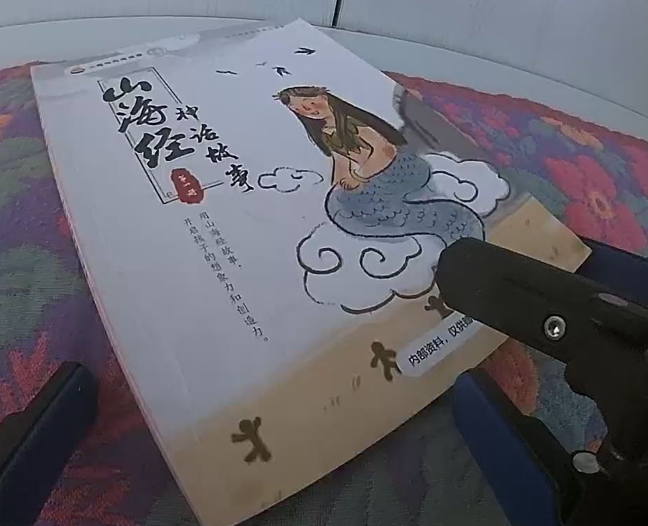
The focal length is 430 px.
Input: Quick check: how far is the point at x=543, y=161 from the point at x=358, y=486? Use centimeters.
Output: 19.0 centimeters
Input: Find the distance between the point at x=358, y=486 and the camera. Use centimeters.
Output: 10.2 centimeters
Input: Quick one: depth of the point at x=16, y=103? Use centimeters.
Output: 15.8 centimeters
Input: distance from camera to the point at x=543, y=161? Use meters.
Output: 0.208 meters
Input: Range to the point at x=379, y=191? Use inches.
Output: 6.2 inches
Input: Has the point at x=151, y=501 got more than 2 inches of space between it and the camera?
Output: Yes
